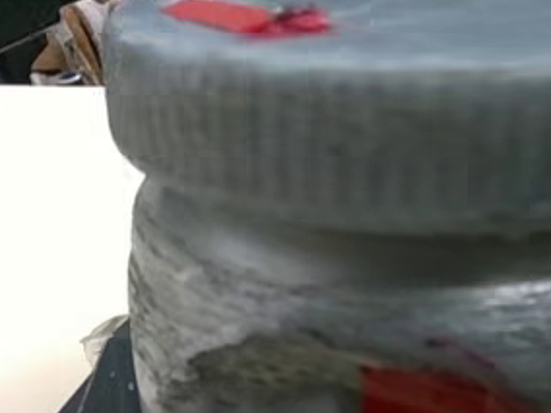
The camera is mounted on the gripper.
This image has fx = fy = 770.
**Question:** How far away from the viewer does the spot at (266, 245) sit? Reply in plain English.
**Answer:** About 5.5 cm.

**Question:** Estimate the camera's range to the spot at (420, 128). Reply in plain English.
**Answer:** 5.0 cm, roughly.

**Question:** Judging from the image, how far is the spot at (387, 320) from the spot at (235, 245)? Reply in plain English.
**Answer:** 1.2 cm or so.

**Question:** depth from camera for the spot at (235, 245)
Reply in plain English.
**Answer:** 5.6 cm, roughly.

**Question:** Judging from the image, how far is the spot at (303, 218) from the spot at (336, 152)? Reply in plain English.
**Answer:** Roughly 0.5 cm in a straight line.

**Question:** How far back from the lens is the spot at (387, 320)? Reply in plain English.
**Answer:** Close to 5.4 cm.

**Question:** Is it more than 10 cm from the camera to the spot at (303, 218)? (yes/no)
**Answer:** no

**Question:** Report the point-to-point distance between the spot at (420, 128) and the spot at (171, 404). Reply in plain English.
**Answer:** Around 2.9 cm, point to point.

